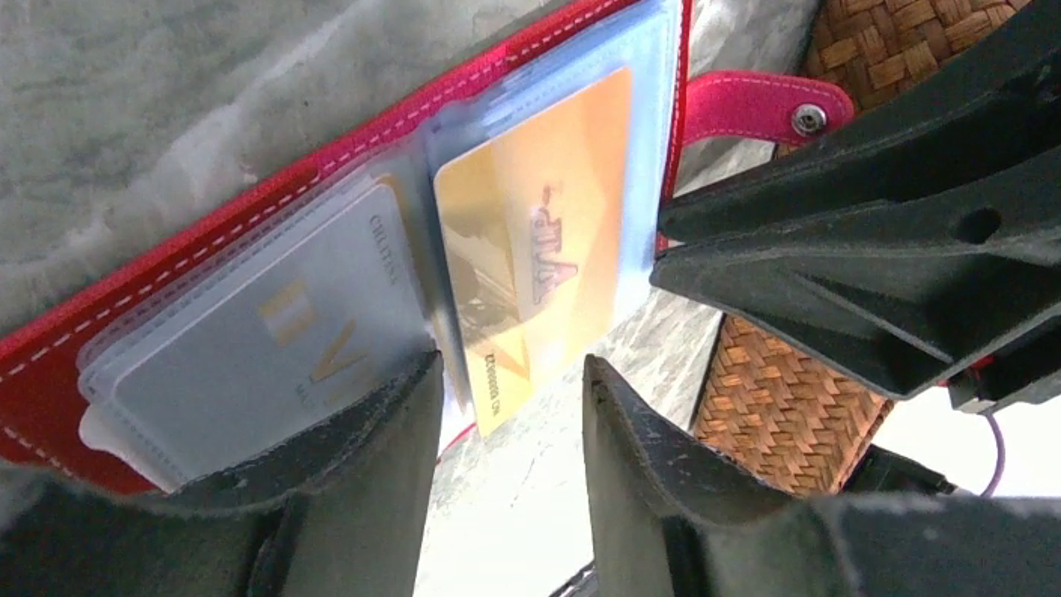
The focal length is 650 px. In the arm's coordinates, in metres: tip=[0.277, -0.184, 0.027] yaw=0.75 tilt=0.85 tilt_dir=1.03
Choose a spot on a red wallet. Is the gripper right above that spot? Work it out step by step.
Red wallet: at (14, 402)
Going straight down, the gripper lands at: (486, 349)
Offset right in the image ≈ -0.080 m
Offset up in the image ≈ 0.039 m (measured in the arm's xy plane; from this camera angle, the point appears below the landing spot)
Image right, in the arm's axes = (cos(yaw), sin(yaw)) = (cos(0.75), sin(0.75)) = (0.732, 0.682)
Image up, in the arm's axes = (-sin(yaw), cos(yaw)) = (-0.682, 0.732)
Move = offset right × image right + offset up × image up = -0.080 × (0.732, 0.682) + 0.039 × (-0.682, 0.732) = (-0.085, -0.026) m
New position = tip + move = (0.277, -0.184) + (-0.085, -0.026) = (0.192, -0.210) m
Length of the move = √((-0.085)² + (-0.026)²) = 0.089 m
Lined up (within 0.02 m)? 0.089 ≥ 0.02, so no
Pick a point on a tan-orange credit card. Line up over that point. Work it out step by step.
Tan-orange credit card: at (527, 188)
Going straight down, the gripper lands at: (486, 349)
Offset right in the image ≈ 0.011 m
Offset up in the image ≈ 0.039 m
Image right, in the arm's axes = (cos(yaw), sin(yaw)) = (cos(0.75), sin(0.75)) = (0.732, 0.682)
Image up, in the arm's axes = (-sin(yaw), cos(yaw)) = (-0.682, 0.732)
Move = offset right × image right + offset up × image up = 0.011 × (0.732, 0.682) + 0.039 × (-0.682, 0.732) = (-0.019, 0.036) m
New position = tip + move = (0.277, -0.184) + (-0.019, 0.036) = (0.258, -0.148) m
Length of the move = √((-0.019)² + 0.036²) = 0.041 m
Lined up already (within 0.02 m)? 0.041 ≥ 0.02, so no
